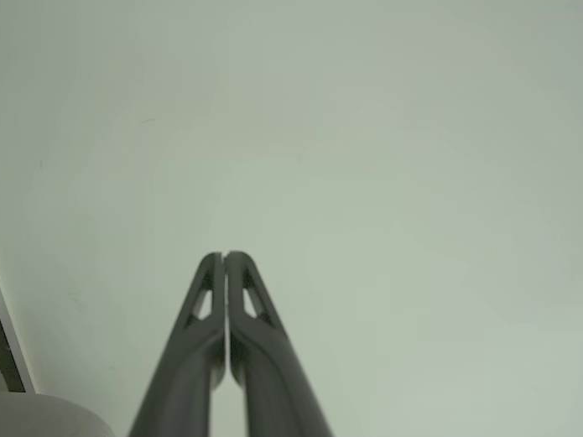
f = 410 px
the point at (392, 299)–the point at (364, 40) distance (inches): 18.7
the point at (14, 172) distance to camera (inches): 23.8
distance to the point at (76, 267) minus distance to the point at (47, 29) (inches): 7.5
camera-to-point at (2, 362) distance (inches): 31.2
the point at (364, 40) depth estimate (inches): 23.4
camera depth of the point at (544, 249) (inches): 31.8
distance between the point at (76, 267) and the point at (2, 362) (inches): 13.3
